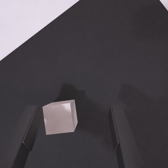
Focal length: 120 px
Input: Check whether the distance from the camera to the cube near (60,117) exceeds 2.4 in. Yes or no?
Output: Yes
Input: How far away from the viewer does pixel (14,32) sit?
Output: 6.1 in
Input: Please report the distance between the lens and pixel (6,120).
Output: 6.1 in
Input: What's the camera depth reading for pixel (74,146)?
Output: 5.8 in
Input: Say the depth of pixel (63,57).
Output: 5.9 in
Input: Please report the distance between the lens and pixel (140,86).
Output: 5.6 in
